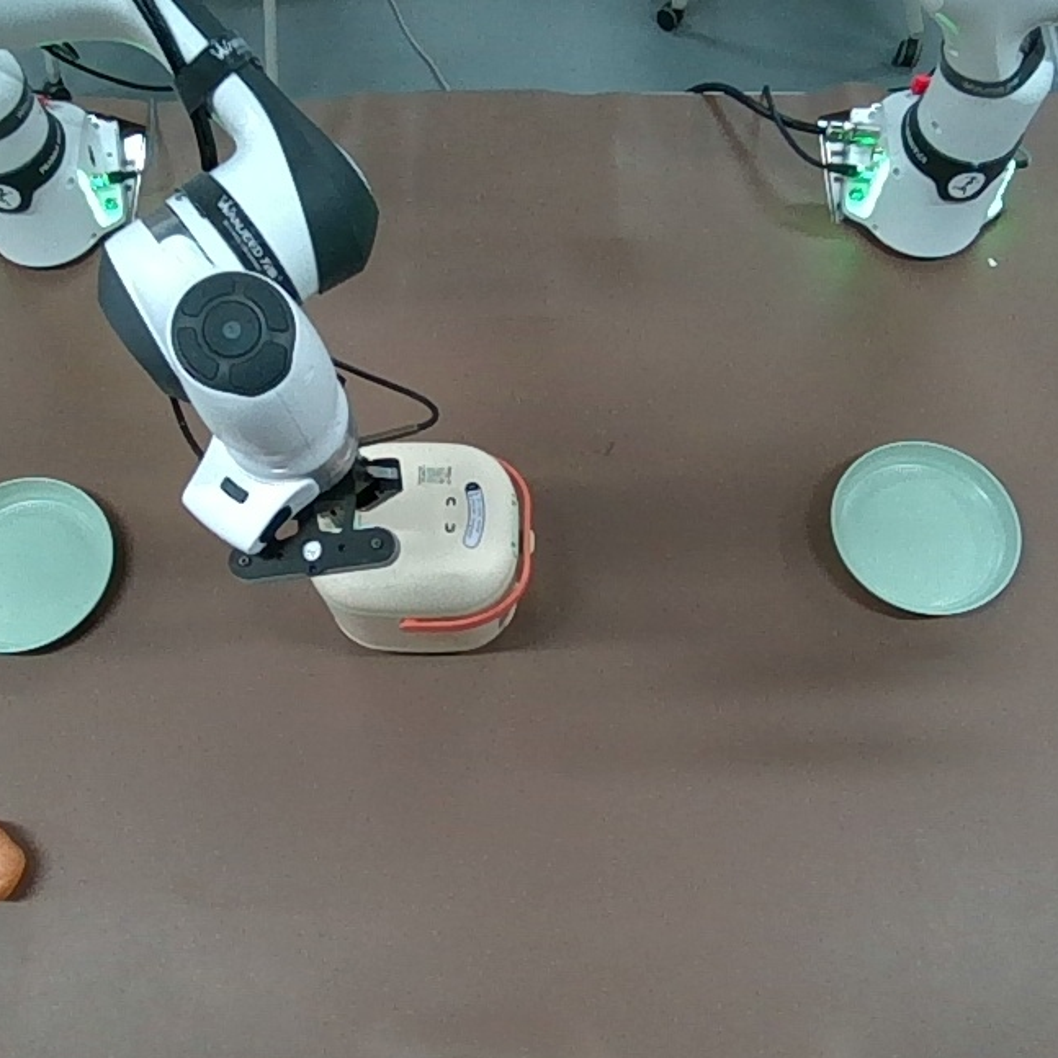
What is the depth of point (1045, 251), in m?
1.28
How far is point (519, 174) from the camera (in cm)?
132.7
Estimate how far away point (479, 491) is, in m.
0.96
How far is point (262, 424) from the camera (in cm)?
61.6
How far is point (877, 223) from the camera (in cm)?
126.9
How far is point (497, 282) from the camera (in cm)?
126.1
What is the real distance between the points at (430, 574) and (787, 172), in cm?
75.6
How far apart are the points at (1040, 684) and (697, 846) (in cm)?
39.4
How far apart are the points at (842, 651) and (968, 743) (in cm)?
14.9
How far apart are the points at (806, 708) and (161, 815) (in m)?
0.65
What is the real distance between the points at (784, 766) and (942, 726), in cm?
16.7
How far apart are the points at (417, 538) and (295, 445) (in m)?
0.30
